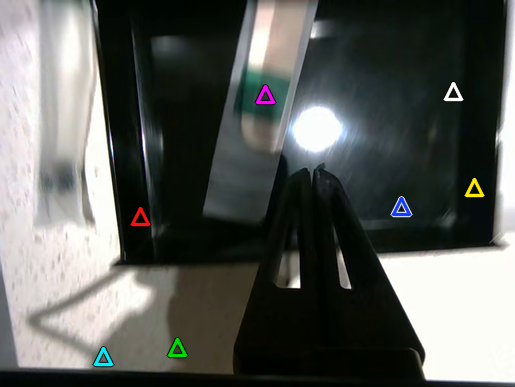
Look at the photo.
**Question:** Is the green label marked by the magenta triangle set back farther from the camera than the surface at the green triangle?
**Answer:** no

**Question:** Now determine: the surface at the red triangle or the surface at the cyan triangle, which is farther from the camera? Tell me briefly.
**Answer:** The surface at the cyan triangle is the farther one.

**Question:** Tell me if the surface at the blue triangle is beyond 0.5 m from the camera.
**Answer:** no

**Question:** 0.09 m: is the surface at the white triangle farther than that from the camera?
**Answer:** yes

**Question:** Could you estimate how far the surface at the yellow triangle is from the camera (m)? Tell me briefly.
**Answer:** About 0.196 m.

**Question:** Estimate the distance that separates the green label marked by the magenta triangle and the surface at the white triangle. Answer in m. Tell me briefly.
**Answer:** Roughly 0.112 m in a straight line.

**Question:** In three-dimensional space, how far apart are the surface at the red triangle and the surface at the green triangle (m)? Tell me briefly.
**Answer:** roughly 0.100 m

